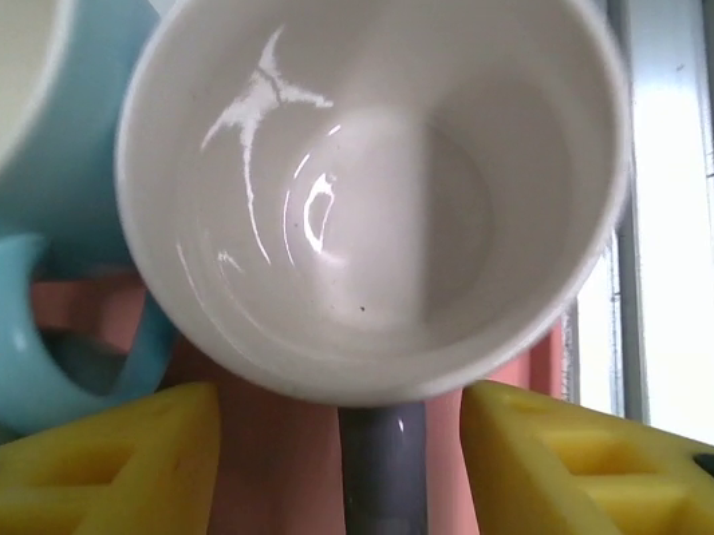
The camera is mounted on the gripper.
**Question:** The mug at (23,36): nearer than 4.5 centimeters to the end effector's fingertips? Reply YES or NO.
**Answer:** NO

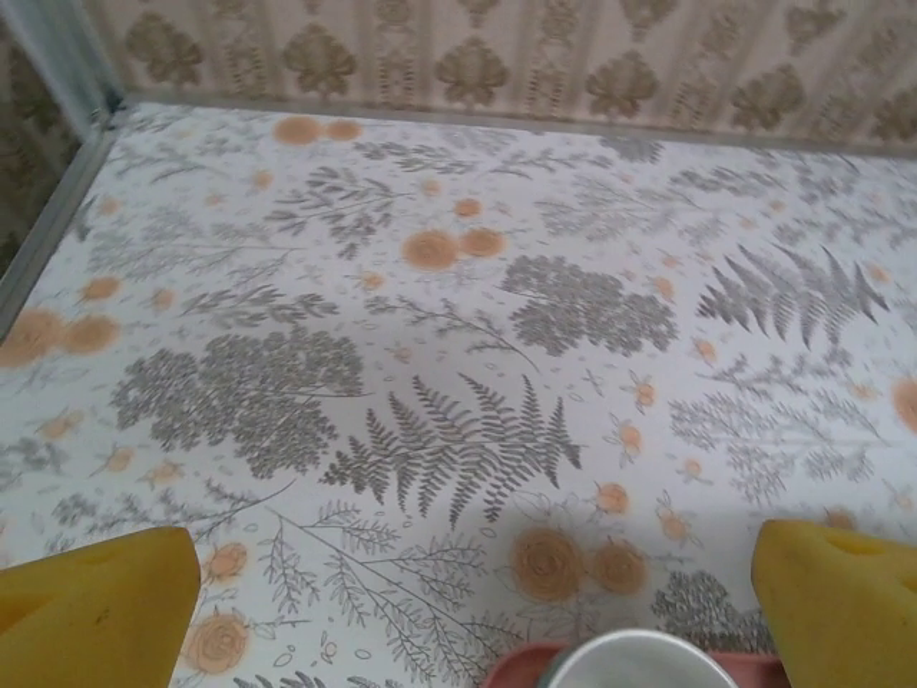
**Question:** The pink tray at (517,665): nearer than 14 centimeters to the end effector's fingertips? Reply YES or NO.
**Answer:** NO

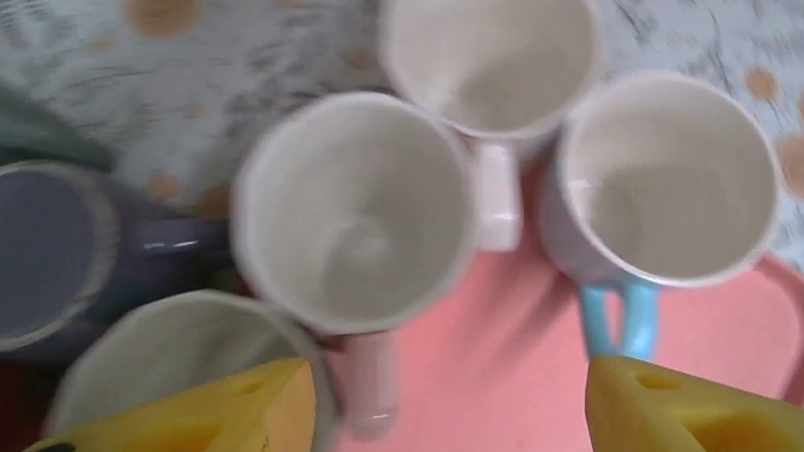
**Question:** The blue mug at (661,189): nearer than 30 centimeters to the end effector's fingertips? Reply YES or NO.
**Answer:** YES

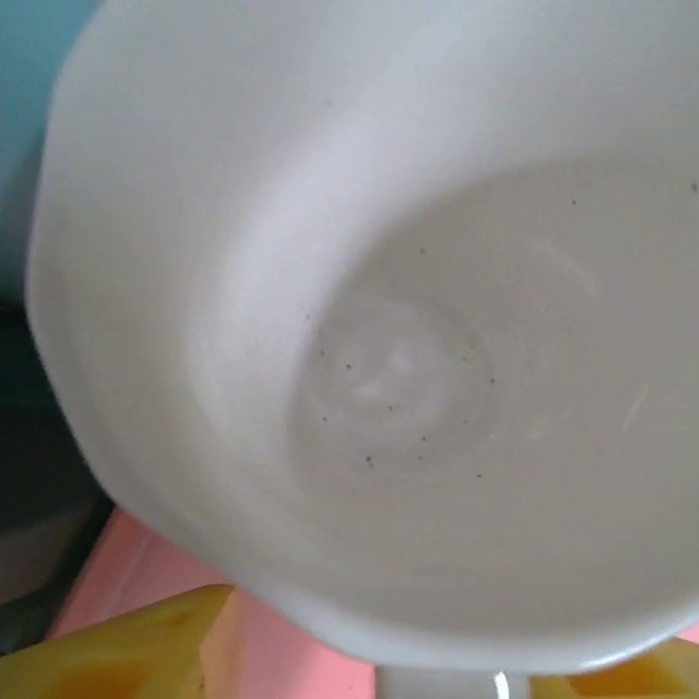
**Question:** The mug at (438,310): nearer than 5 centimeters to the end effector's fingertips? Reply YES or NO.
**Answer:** NO

